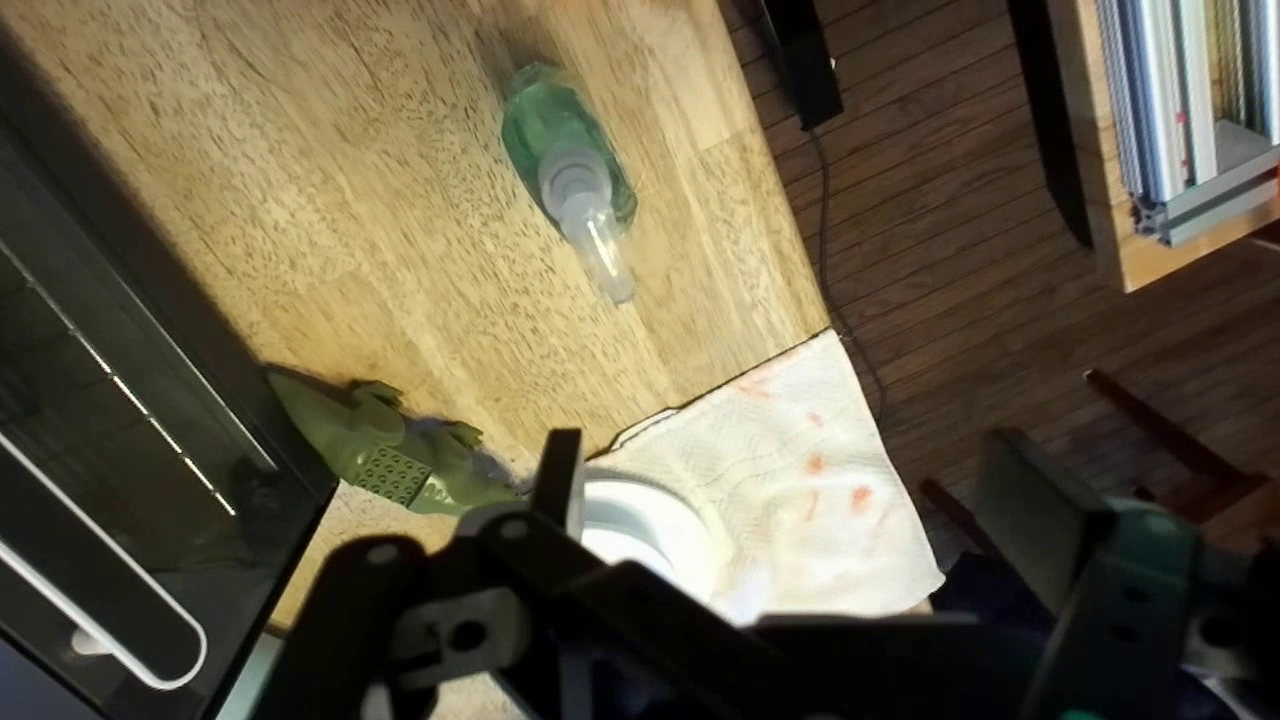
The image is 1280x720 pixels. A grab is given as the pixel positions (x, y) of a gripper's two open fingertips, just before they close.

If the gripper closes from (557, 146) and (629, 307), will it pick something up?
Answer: Yes

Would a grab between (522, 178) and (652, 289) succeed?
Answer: Yes

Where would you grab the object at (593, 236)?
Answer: [[547, 252], [644, 209]]

